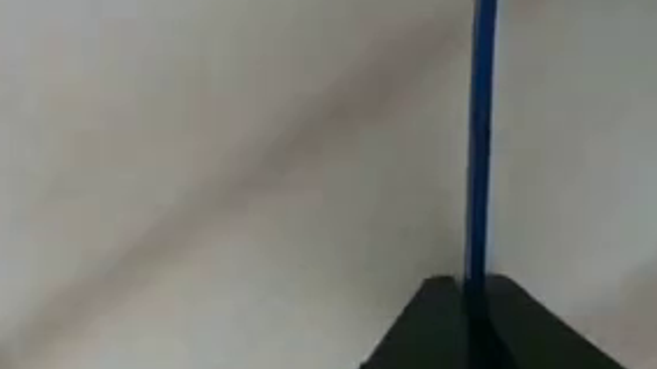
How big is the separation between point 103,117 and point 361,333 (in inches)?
1.84

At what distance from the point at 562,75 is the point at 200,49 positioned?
4.8cm

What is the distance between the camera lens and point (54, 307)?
11.1cm

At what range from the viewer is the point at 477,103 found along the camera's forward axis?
3.94 inches

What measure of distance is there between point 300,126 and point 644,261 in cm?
5.3

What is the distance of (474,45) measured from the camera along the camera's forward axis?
0.098 m

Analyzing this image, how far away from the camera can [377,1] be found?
0.317 feet

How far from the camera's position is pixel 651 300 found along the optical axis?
4.24 inches

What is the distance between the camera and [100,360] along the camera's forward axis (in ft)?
0.371

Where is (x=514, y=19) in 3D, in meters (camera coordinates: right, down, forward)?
(0.024, -0.022, 0.097)

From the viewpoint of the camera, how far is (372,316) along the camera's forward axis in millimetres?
110

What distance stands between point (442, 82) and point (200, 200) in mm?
37

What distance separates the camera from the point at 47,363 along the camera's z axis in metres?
0.113

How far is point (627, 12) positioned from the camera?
9.6 centimetres

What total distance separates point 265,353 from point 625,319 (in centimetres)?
5.4

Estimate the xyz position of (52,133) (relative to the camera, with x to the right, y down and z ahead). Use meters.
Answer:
(-0.036, -0.007, 0.103)

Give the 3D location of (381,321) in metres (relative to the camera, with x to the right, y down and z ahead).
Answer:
(0.008, 0.020, 0.110)
